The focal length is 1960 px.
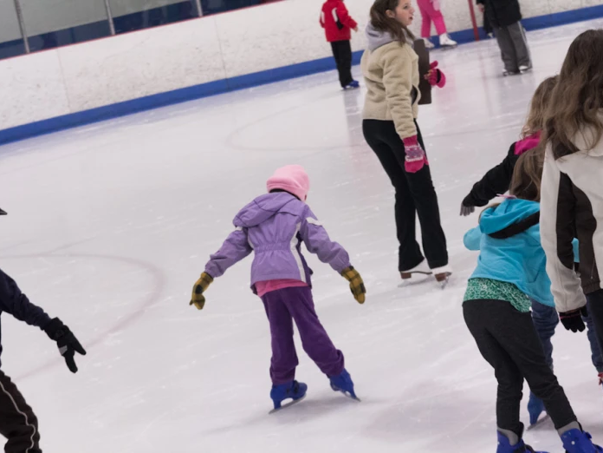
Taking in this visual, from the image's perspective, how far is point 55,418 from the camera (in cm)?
762

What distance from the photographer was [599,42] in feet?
14.0

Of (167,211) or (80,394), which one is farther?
(167,211)

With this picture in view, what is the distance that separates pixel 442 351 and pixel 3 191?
12.5m

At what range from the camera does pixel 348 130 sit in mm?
18565

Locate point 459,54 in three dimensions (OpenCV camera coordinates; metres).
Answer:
(2.28, -2.48, 28.18)

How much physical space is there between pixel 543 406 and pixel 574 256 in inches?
51.7

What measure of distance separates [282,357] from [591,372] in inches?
43.6

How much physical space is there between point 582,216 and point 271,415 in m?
2.74

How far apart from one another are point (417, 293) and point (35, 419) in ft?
10.7

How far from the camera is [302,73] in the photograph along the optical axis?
1219 inches

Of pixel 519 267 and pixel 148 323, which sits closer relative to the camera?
pixel 519 267

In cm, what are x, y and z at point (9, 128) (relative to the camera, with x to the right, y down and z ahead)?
(-417, -139, 2795)

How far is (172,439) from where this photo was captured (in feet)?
22.3

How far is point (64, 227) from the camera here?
14.9 m

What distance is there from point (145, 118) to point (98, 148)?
4.50 meters

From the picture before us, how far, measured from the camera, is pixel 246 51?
3043 centimetres

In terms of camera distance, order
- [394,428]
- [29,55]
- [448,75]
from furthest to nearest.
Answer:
[29,55], [448,75], [394,428]

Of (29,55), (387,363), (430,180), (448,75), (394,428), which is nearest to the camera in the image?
(394,428)

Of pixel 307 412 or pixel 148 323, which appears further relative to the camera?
pixel 148 323

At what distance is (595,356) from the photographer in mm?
5676

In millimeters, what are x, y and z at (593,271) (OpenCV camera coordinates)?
(640, 98, 4280)

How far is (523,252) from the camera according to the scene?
540 cm
